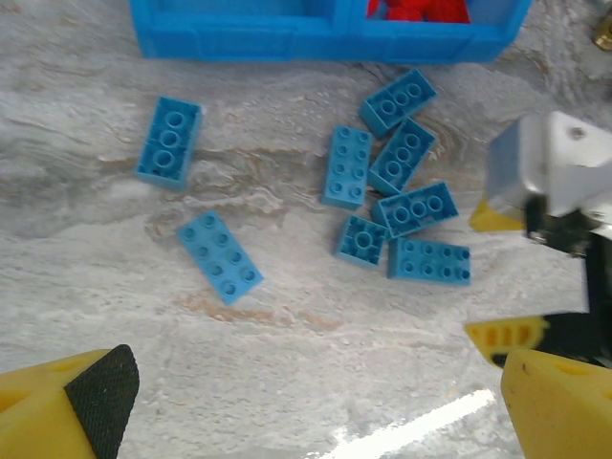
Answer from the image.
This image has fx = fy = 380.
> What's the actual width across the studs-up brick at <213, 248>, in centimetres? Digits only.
3.2
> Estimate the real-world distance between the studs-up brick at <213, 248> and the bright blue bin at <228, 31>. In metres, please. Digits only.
0.157
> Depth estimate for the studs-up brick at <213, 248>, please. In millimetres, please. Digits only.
263
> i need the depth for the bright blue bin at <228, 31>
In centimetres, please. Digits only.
26.9
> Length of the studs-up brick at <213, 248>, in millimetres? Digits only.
64
